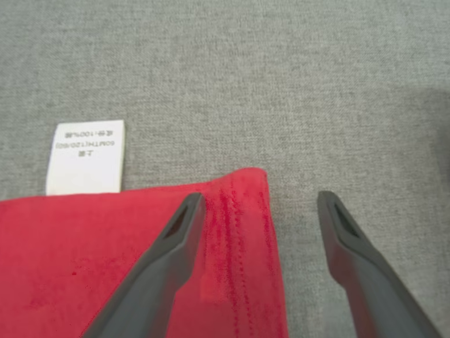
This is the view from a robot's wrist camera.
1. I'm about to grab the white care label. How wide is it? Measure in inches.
1.1
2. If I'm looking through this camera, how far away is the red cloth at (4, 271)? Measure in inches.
3.8
